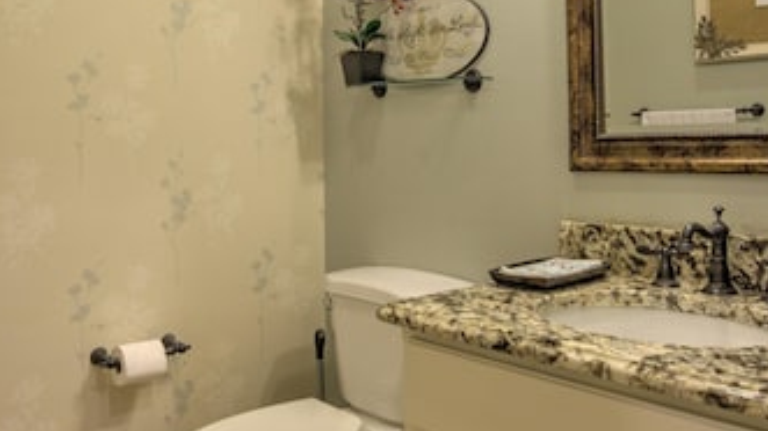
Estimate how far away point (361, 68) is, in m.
1.923
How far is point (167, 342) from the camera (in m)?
1.721
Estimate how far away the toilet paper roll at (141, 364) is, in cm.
171.2
